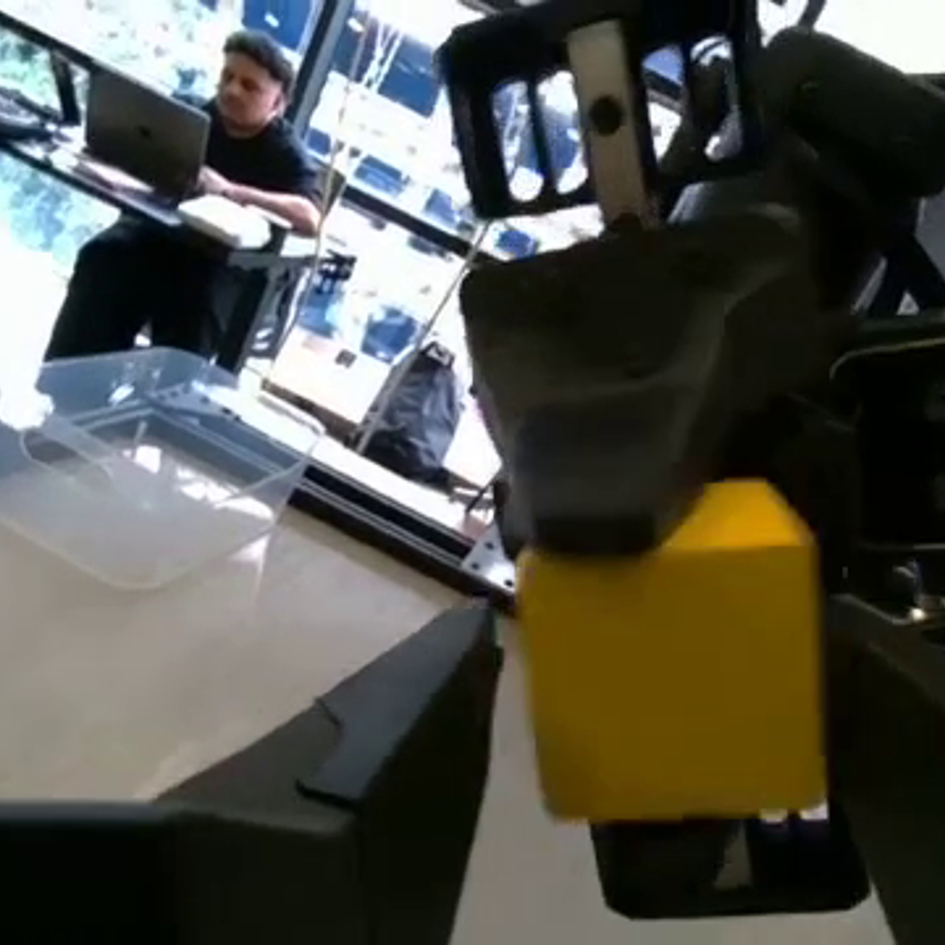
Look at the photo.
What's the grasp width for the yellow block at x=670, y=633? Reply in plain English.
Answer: About 3.1 centimetres, judging by the image.
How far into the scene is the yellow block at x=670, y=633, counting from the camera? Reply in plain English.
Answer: Maybe 9.0 centimetres.
